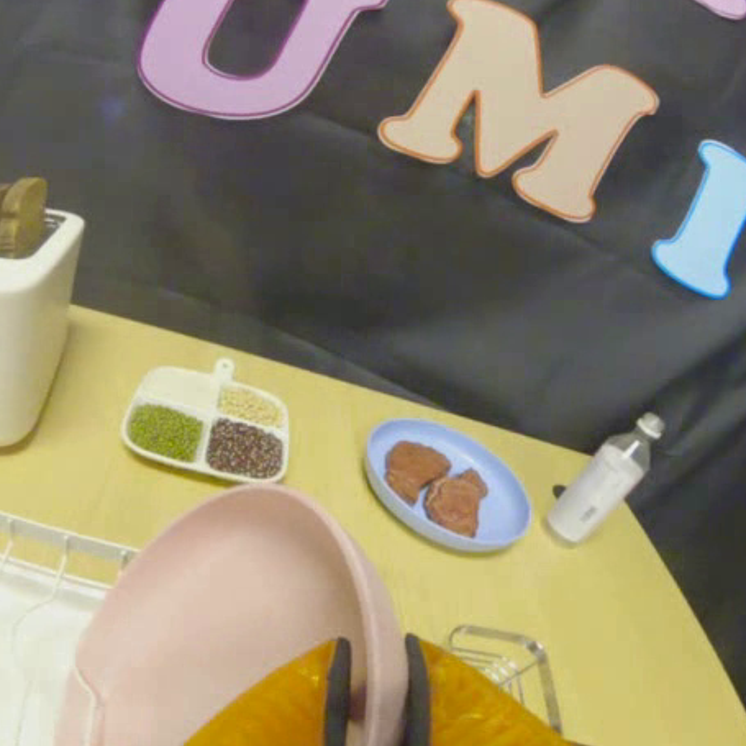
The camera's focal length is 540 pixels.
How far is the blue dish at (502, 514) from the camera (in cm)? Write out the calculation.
True size ≈ 19.9 cm
Opposite edges: (365, 446), (527, 527)
Size in the image = √((527 − 365)² + (527 − 446)²) = 181 px
Depth = focal length × true size ÷ size in the image = 540 × 19.9 ÷ 181 = 59.4 cm
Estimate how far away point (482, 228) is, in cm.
69.1
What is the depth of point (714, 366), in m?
0.81
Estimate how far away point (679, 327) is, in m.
0.77
